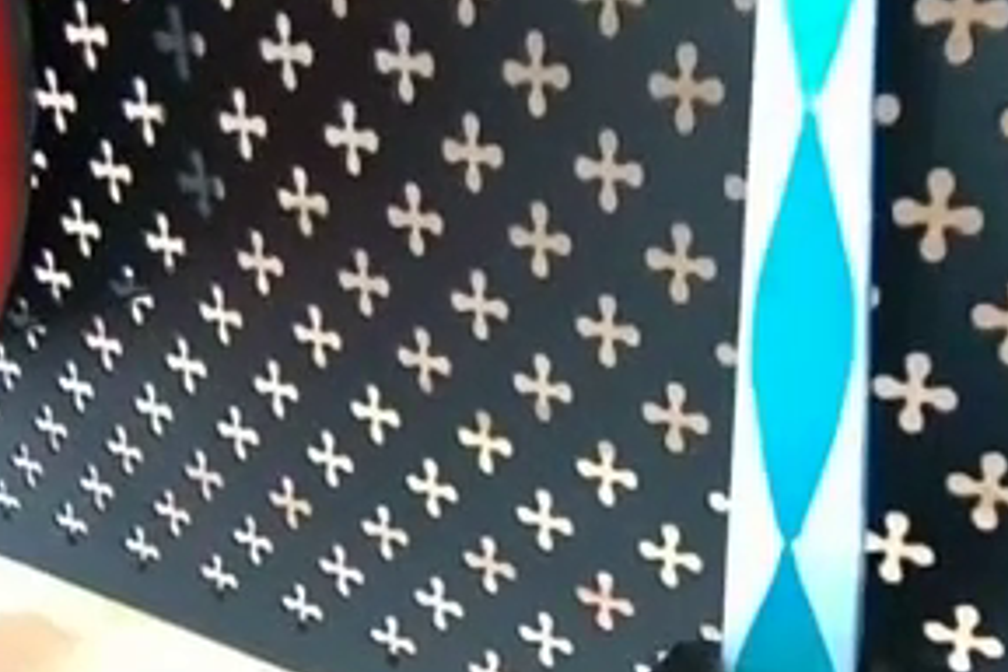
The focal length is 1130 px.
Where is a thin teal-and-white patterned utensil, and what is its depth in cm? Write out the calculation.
Position in the image: (799, 274)
Opposite edges: (740, 423), (866, 427)
Size in the image = √((866 - 740)² + (427 - 423)²) = 126 px
Physical size ≈ 1.1 cm
Depth = focal length · physical size / size in the image = 1130 · 1.1 / 126 = 9.9 cm
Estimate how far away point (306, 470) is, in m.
0.137
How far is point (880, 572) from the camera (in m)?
0.106
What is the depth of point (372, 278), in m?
0.120
